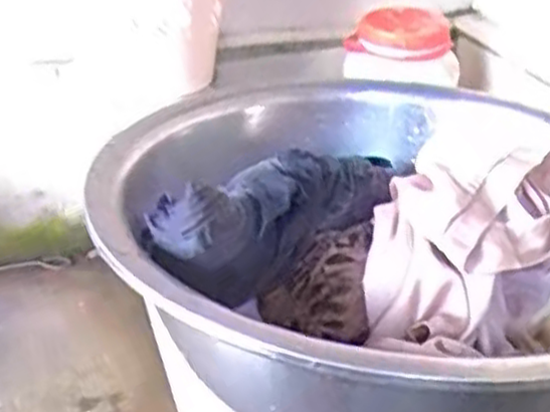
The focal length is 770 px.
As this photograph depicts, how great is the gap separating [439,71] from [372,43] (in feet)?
0.51

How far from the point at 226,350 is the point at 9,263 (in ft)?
3.36

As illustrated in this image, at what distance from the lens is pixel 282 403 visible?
16.90 inches

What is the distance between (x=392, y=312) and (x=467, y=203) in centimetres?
8.9

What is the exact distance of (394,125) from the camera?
73.7 cm

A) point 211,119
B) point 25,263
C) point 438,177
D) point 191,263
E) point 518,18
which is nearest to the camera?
point 191,263

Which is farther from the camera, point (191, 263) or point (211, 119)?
point (211, 119)

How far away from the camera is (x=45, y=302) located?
1.27 metres

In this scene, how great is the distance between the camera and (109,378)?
1.08m

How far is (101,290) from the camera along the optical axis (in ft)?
4.26

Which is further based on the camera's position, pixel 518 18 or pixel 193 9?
pixel 518 18

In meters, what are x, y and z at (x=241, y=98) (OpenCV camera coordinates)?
(-0.030, -0.098, 0.709)

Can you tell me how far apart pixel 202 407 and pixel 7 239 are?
50.7 cm

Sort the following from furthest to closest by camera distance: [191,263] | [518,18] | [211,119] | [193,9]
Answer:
[518,18] → [193,9] → [211,119] → [191,263]

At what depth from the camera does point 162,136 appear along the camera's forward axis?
2.067 feet

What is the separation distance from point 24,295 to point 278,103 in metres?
0.76

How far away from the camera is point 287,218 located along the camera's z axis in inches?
19.71

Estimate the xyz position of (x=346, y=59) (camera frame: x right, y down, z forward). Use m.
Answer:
(0.121, -0.249, 1.313)

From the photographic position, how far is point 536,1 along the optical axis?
1.62 metres

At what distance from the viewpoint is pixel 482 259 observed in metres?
0.49

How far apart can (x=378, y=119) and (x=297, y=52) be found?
1.981 feet

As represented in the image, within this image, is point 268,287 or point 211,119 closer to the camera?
point 268,287

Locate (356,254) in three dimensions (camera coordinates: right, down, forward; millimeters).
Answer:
(55, 33, 524)
